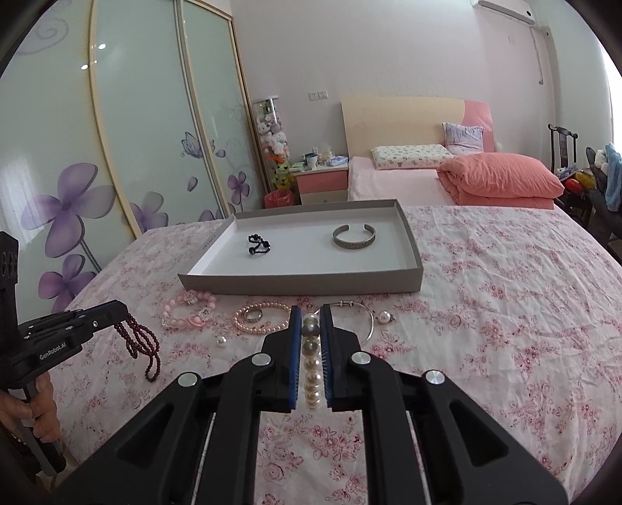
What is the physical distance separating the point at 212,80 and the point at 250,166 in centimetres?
90.1

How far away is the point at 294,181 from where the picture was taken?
2111 mm

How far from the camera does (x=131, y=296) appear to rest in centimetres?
33.8

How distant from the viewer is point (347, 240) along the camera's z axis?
0.367 metres

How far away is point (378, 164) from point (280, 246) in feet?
5.005

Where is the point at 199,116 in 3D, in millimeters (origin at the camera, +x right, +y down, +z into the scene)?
(-742, -909, 1292)

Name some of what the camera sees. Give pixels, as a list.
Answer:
- white pearl bracelet (312, 365)
- dark red bead strand (141, 342)

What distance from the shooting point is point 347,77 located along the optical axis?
5.611 feet

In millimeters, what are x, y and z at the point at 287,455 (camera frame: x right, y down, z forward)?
(-17, 152, 130)

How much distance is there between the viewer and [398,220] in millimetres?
378

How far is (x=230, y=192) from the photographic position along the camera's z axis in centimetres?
174.6

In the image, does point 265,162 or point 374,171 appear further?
point 265,162

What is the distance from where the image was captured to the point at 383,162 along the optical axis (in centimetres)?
163.1

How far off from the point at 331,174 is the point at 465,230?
5.523ft

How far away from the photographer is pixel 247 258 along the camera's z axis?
37.5 cm

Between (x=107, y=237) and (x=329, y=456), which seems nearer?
(x=329, y=456)

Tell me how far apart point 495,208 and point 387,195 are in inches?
35.57

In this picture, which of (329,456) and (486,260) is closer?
(329,456)
